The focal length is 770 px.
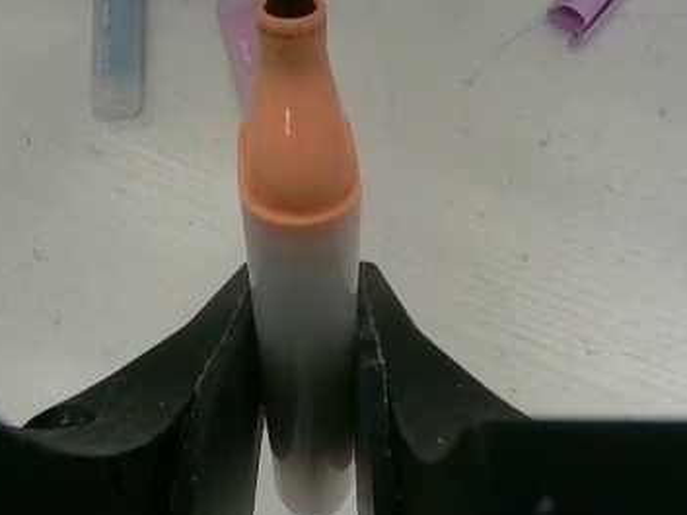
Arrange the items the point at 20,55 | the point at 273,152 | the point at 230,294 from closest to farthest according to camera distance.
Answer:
the point at 273,152, the point at 230,294, the point at 20,55

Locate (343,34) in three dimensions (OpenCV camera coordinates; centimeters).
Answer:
(0.0, -10.0, 33.4)

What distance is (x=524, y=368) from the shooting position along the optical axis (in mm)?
288

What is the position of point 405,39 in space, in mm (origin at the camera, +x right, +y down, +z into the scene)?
(27, -95, 327)

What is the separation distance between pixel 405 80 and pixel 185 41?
0.108 meters

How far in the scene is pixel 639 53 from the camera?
303 mm

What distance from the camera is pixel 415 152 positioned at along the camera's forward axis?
0.315 metres

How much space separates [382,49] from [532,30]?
0.064 meters

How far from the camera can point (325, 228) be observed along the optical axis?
0.092 m

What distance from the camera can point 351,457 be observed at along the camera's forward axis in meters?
0.133

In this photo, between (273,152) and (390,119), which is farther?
(390,119)

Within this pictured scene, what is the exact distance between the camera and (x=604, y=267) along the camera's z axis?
0.289m

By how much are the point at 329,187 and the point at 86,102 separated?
0.986 ft

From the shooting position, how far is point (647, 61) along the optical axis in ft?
0.989

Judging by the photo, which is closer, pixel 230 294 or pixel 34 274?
pixel 230 294

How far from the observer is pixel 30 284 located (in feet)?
1.119

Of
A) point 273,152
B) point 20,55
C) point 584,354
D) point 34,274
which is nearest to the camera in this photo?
point 273,152

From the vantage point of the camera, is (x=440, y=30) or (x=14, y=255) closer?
(x=440, y=30)

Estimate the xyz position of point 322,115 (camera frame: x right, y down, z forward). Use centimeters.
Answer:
(-0.2, -1.6, 8.3)

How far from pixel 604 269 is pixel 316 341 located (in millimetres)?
206

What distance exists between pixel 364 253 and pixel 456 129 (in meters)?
0.064

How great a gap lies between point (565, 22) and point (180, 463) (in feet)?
0.935

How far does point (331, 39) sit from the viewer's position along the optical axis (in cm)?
33.4
